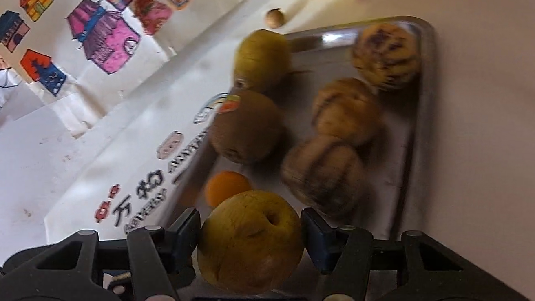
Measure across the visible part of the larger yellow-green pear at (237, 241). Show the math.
True size ≈ 4.2 cm
Edge pixels: (199, 241), (303, 241)
Size in the image = 303 − 199 = 104 px
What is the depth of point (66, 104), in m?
0.388
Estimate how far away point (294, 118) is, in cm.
26.5
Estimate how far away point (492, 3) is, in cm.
20.1
